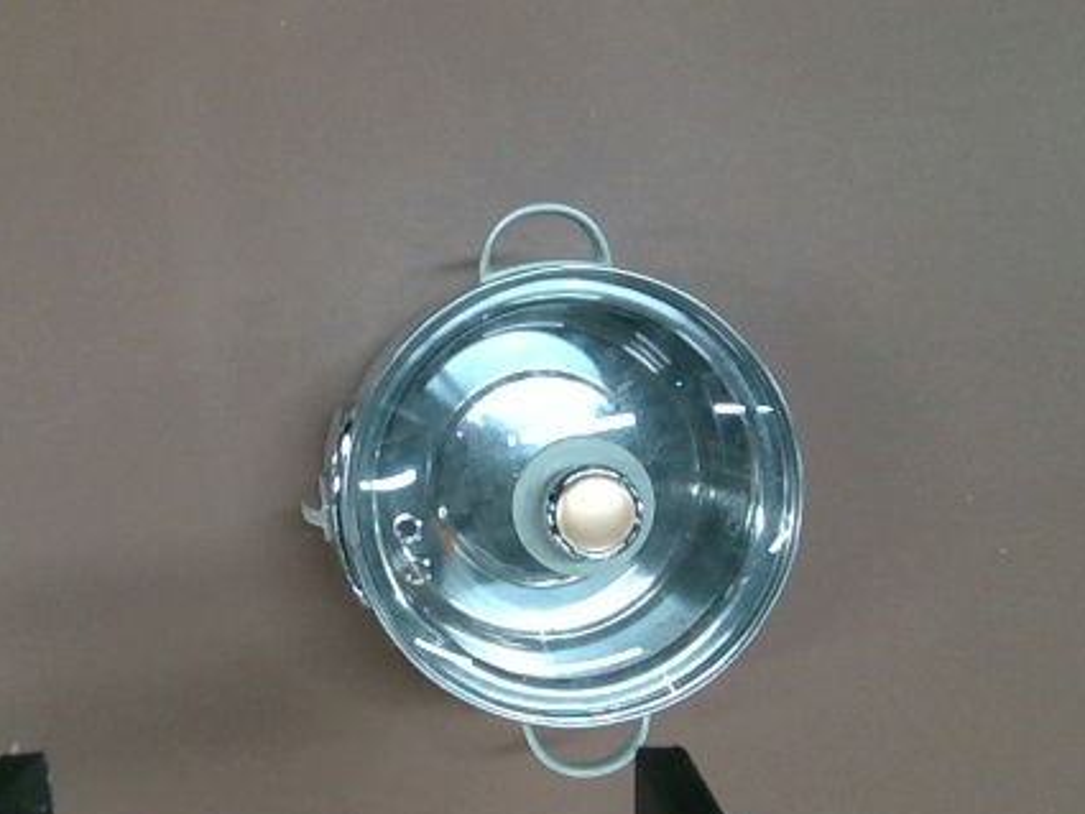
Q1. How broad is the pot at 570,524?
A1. Approximately 0.243 m.

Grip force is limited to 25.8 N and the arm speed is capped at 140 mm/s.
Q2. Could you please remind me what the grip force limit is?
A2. 25.8 N

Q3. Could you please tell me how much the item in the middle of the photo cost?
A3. Sorry, the photo can't show that.

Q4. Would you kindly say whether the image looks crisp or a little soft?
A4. A little soft and grainy.

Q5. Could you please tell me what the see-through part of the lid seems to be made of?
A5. It seems to be made of clear glass.

